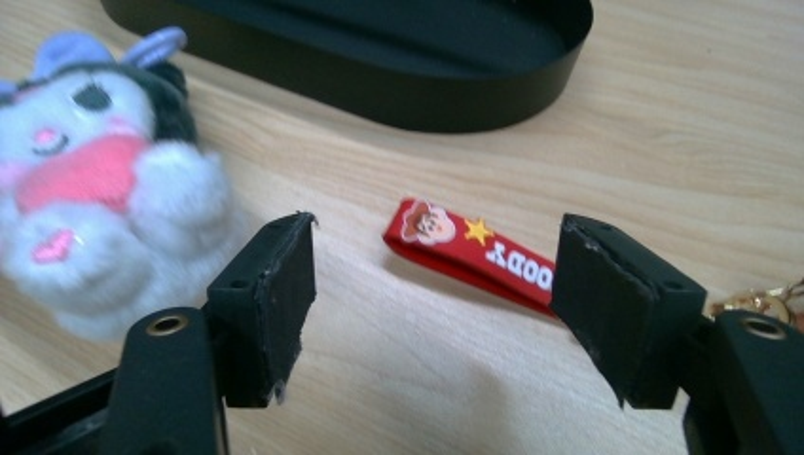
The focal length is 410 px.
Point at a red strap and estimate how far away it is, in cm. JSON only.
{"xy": [475, 254], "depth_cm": 13.3}
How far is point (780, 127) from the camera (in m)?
0.205
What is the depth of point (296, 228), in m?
0.090
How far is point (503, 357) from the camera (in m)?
0.128
